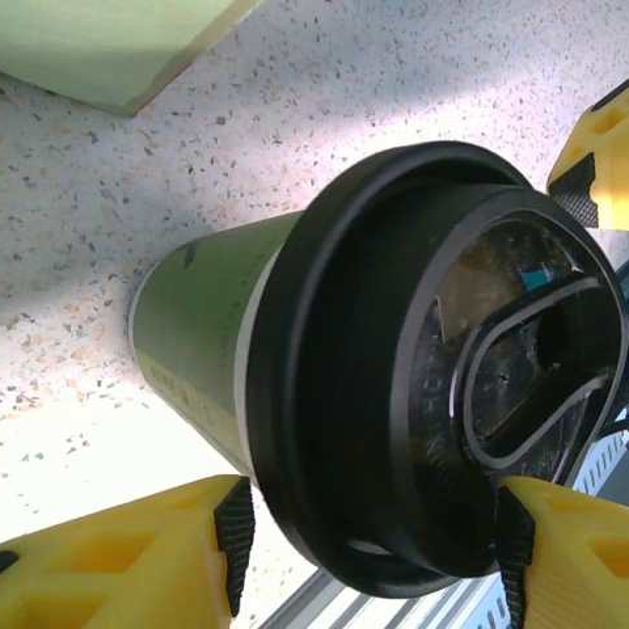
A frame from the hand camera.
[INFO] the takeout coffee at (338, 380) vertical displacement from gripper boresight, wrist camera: 0.028 meters up
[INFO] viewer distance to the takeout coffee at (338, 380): 0.078 meters
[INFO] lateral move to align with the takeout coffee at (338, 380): 0.005 meters to the left
